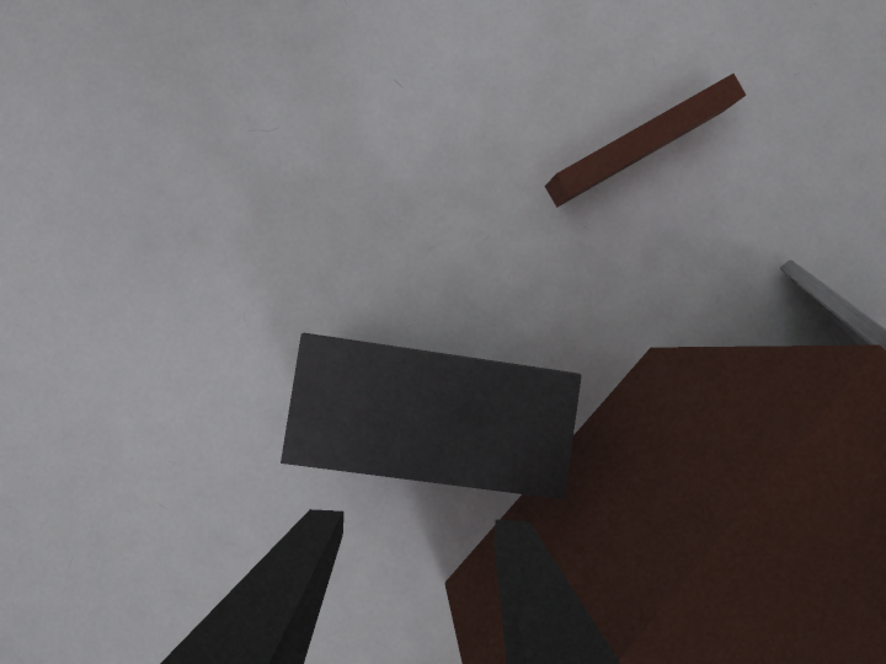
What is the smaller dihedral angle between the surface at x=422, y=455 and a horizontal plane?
Roughly 0°
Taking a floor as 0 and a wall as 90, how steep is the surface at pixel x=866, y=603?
Roughly 0°
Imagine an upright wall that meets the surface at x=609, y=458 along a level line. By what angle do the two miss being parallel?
Roughly 0°
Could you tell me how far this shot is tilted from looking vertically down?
Roughly 5°
